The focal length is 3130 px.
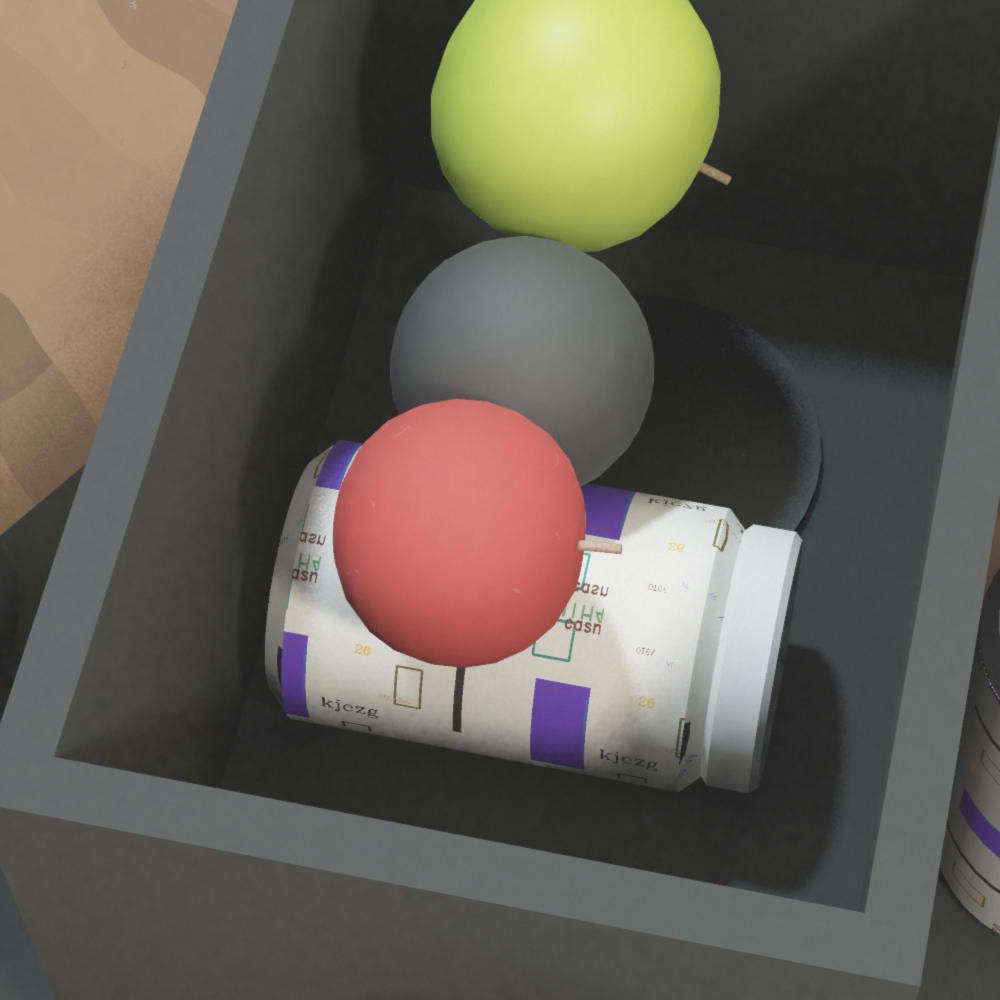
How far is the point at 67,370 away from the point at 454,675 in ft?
0.62

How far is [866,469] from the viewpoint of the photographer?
88.6cm

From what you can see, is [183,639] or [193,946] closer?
[193,946]

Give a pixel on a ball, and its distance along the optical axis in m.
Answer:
(531, 345), 0.759 m

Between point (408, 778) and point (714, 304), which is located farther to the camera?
point (714, 304)

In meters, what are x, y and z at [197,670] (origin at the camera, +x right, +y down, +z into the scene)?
(-0.076, 0.043, 0.788)

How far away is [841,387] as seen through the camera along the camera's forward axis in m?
0.90

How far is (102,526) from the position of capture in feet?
2.27

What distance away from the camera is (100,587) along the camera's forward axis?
0.68 metres

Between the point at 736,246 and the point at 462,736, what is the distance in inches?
7.77

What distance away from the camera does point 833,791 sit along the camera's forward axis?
837mm

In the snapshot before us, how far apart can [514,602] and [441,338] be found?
8.0 centimetres

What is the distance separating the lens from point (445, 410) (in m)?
0.73

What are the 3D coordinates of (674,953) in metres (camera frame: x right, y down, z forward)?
(0.036, 0.094, 0.647)

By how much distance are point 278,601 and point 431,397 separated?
7.1 centimetres

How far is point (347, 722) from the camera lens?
0.81m

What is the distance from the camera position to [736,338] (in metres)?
0.91
